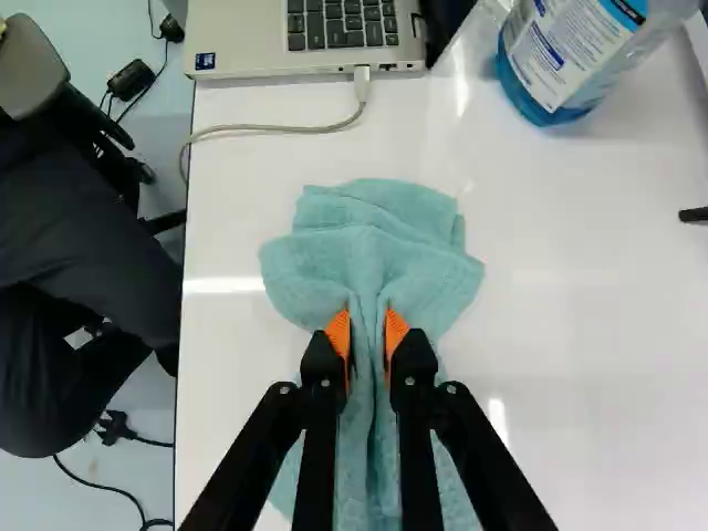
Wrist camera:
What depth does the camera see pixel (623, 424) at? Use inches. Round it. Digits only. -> 8
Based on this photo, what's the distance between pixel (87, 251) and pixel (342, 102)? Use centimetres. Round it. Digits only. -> 44
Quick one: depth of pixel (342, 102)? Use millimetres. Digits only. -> 245
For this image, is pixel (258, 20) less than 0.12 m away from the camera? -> No
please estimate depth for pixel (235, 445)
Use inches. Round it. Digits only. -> 4
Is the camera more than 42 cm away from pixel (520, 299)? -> No
